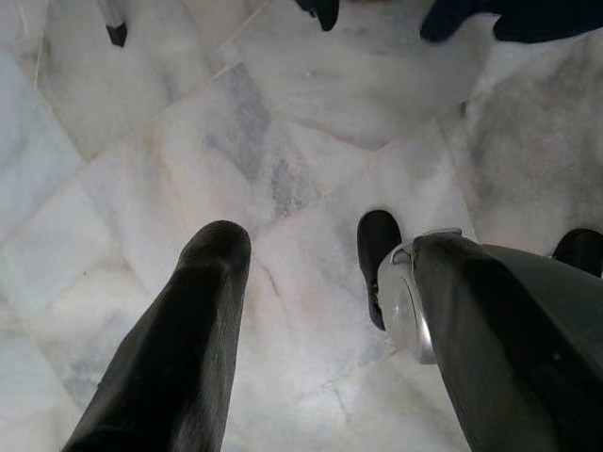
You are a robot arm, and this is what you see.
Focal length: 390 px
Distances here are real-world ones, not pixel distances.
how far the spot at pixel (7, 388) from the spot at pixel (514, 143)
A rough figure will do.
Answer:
0.99 metres
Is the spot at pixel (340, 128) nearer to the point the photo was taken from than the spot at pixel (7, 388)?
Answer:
Yes
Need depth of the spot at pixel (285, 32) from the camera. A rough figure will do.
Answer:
0.61 metres
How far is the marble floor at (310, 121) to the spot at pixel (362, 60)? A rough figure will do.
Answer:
0.13 metres
